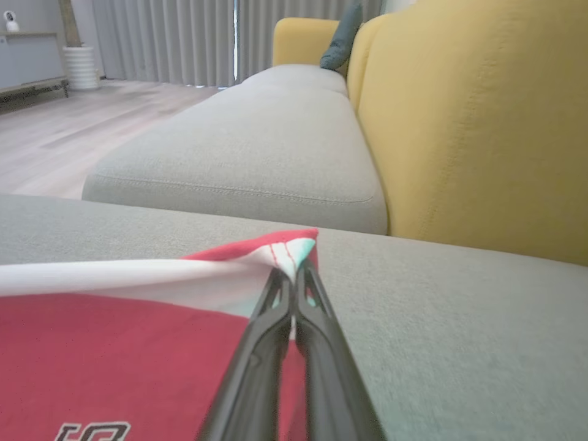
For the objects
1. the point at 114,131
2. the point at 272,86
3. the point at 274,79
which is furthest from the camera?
the point at 114,131

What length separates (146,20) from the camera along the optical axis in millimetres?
3285

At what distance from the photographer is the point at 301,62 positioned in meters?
2.52

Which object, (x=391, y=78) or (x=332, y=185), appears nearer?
(x=332, y=185)

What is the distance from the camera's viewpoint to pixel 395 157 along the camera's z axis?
0.58 metres

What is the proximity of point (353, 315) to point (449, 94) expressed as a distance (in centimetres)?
33.8

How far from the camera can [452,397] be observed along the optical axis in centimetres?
17.0

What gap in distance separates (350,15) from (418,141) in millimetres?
1966

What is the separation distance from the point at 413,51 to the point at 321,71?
5.591 ft

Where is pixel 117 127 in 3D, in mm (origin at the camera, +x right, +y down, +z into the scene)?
(-1139, -601, 1967)

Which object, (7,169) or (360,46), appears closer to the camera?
(7,169)

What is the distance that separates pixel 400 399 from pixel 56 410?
0.589 feet

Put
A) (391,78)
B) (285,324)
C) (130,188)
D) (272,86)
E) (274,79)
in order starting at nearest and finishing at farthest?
(285,324) → (130,188) → (391,78) → (272,86) → (274,79)

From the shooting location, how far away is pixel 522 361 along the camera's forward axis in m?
0.20

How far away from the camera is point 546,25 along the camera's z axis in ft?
1.06

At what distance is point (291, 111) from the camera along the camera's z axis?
89.0 cm

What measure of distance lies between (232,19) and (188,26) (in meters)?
0.47

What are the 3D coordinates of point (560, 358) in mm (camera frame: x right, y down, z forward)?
(191, 98, 204)

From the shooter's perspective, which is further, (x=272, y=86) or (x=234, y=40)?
(x=234, y=40)

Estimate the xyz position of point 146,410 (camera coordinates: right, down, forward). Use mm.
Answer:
(-70, 90, 134)

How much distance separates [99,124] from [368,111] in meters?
1.82

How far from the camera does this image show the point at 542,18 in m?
0.32

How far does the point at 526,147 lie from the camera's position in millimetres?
373
